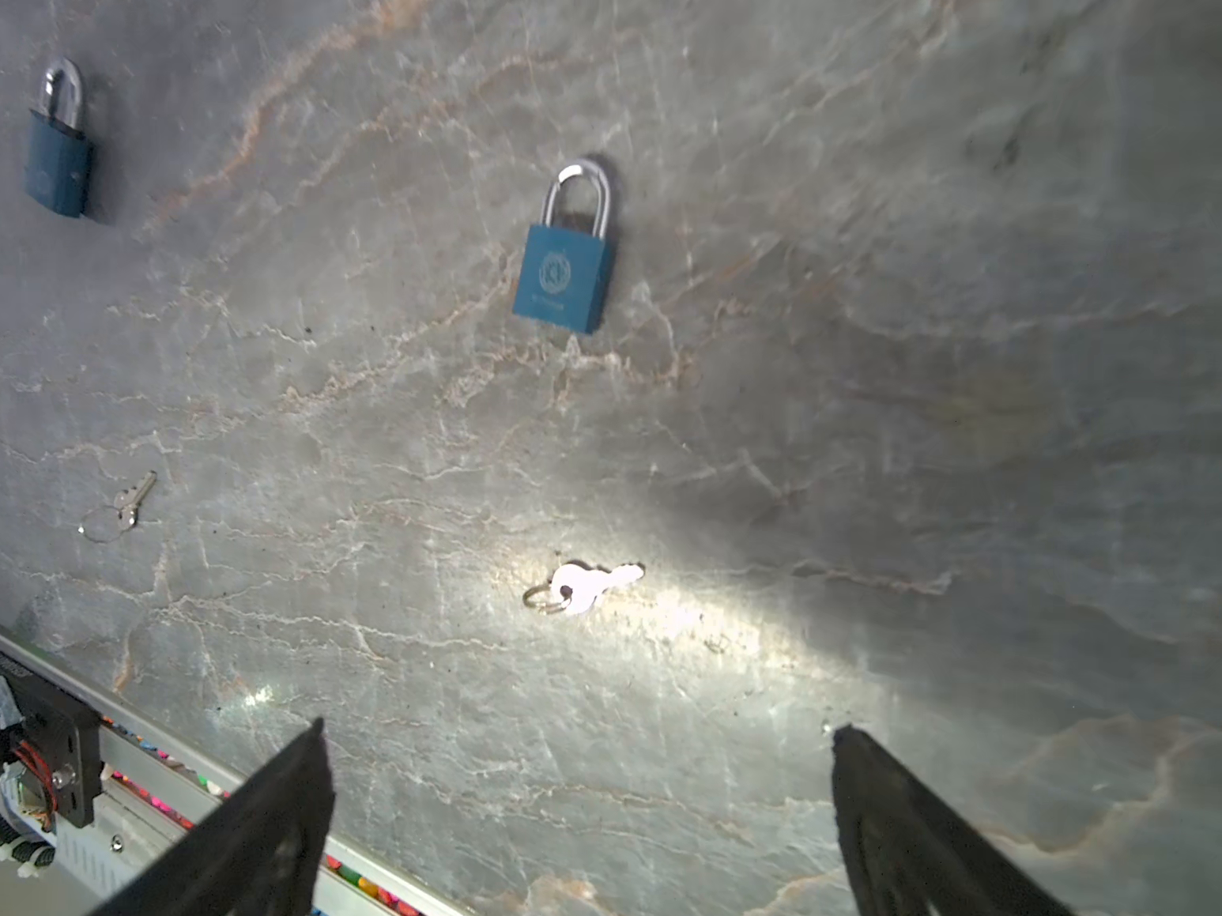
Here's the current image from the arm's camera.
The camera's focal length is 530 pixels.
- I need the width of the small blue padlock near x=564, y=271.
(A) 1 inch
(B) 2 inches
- A
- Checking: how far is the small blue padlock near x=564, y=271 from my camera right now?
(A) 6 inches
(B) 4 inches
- A
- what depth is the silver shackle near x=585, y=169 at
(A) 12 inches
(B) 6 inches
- B
